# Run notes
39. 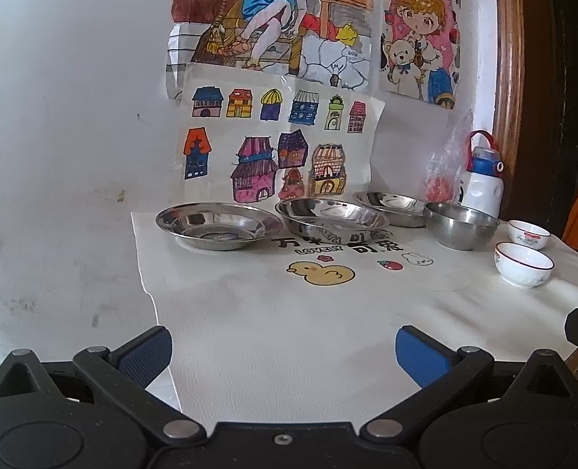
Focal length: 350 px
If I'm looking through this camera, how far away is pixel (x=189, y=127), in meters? 0.504
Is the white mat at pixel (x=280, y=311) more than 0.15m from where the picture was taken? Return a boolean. True
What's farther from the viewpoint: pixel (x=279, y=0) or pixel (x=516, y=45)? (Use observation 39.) pixel (x=516, y=45)
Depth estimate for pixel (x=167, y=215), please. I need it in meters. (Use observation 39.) 0.433
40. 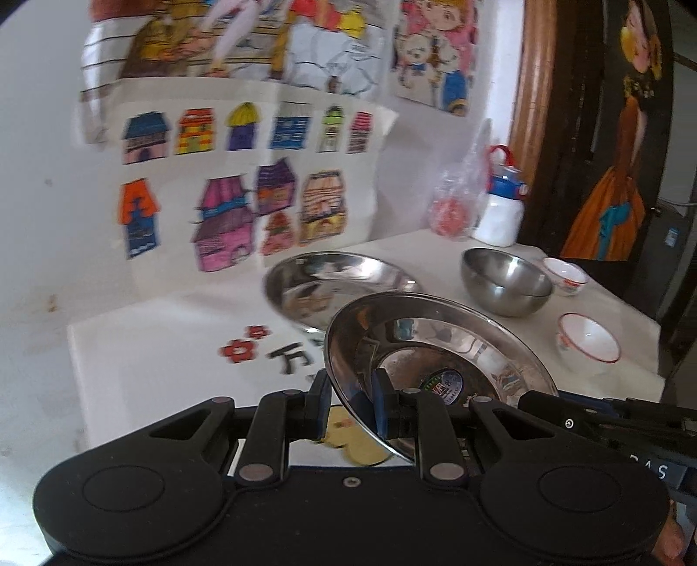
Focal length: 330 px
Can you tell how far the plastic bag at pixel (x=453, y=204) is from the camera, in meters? 0.554
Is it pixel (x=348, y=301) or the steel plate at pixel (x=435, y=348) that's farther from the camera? pixel (x=348, y=301)
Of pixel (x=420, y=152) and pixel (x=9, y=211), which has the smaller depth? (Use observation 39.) pixel (x=9, y=211)
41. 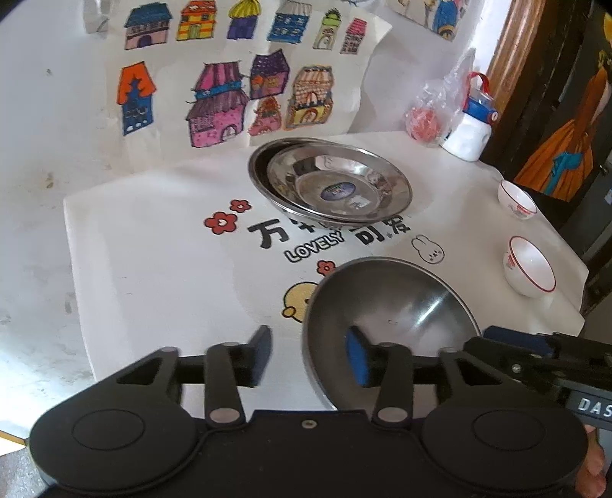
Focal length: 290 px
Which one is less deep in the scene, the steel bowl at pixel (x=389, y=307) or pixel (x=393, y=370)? pixel (x=393, y=370)
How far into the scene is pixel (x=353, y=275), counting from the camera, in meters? 0.186
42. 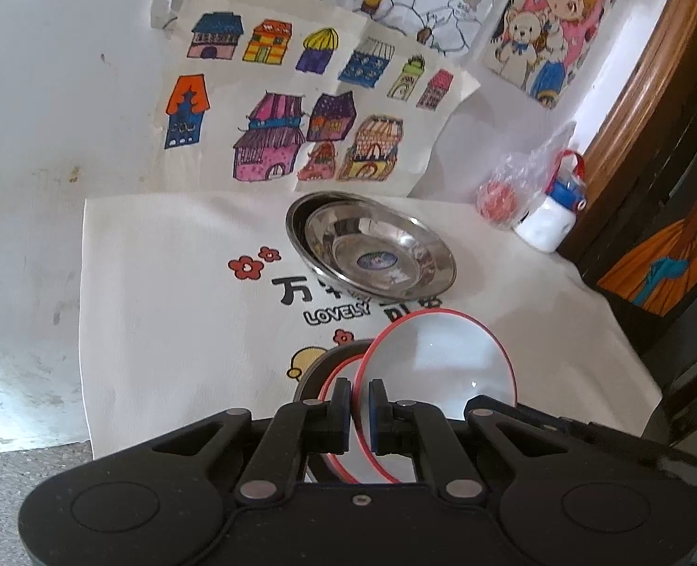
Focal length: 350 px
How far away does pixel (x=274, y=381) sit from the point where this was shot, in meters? 0.237
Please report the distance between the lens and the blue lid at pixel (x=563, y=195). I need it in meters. 0.522
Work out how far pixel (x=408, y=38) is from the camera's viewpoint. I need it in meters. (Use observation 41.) 0.368
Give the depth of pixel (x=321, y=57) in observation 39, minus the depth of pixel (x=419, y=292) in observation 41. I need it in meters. 0.368
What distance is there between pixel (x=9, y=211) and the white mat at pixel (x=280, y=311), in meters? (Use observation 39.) 0.451
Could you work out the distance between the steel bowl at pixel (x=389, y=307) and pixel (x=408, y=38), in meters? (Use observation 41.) 0.479
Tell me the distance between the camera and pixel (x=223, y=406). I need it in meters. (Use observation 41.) 0.062
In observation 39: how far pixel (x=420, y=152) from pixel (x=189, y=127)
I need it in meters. 0.507
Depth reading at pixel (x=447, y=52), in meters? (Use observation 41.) 0.443
